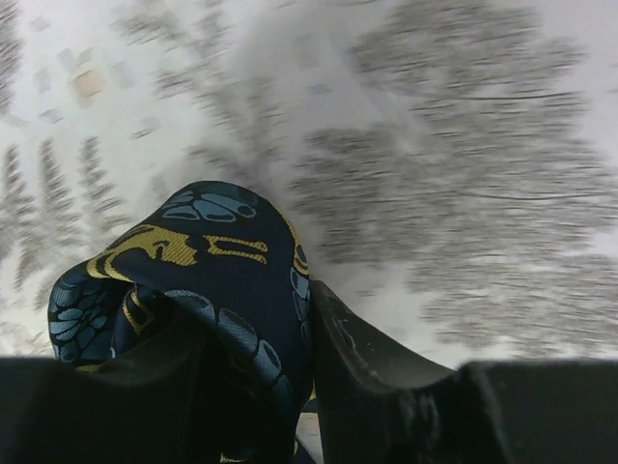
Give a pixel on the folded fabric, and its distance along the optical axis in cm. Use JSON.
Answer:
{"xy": [200, 251], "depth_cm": 10.6}

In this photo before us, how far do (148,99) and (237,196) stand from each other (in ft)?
0.150

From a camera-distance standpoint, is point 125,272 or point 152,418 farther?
point 125,272

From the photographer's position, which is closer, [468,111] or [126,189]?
[468,111]

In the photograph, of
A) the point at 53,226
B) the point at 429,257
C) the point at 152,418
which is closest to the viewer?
the point at 152,418

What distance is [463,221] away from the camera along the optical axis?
0.440 ft

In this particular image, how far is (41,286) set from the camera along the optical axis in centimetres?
17.7

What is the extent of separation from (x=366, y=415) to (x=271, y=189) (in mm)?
92

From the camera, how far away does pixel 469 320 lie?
0.480 ft

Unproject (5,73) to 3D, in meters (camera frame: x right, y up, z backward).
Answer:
(-0.110, 0.058, -0.143)

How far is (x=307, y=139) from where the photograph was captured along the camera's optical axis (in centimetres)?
13.3

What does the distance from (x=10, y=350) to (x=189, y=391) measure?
182 millimetres

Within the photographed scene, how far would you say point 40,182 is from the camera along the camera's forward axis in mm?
157

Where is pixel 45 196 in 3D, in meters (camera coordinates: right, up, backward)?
(-0.106, 0.014, -0.159)

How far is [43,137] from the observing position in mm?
149

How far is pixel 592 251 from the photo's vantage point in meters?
0.131

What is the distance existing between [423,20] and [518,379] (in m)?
0.108

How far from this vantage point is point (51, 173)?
154 mm
